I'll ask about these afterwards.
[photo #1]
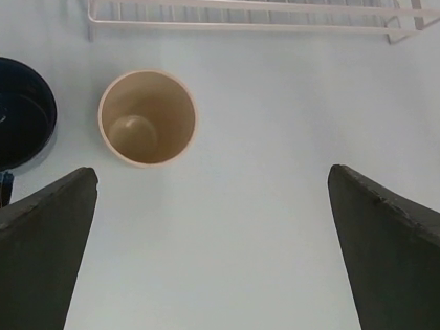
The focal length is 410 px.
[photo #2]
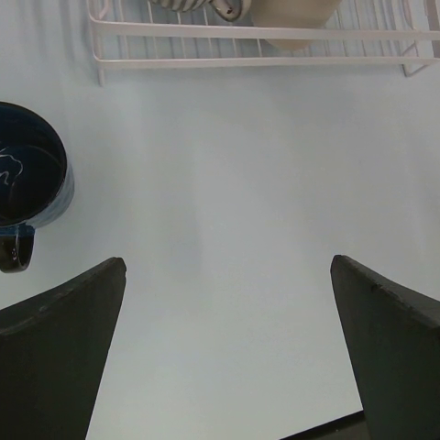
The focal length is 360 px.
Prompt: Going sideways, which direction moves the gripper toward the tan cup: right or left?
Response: right

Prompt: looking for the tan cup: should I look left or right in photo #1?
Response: left

